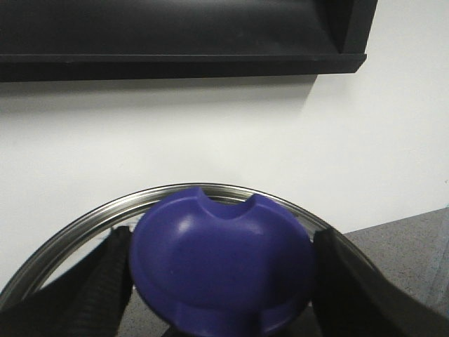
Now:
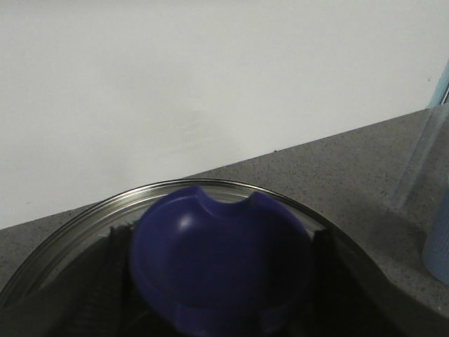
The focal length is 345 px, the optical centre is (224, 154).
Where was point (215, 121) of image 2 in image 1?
hidden
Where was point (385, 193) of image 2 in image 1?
[409, 289]
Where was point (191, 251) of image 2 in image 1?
moved
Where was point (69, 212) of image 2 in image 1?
hidden
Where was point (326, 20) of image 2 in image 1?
[347, 137]
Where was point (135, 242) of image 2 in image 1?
on the gripper
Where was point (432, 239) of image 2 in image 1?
out of view
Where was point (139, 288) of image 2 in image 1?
on the gripper
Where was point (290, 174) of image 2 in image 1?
hidden
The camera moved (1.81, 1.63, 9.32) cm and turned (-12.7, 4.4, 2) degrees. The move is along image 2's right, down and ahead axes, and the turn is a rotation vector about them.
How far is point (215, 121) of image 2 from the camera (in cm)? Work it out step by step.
Same point in image 1: hidden, so can't triangulate
Depth ~ 43.4 cm
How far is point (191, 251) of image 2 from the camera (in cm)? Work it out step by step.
Same point in image 1: it moved, so can't triangulate
Depth ~ 12.3 cm
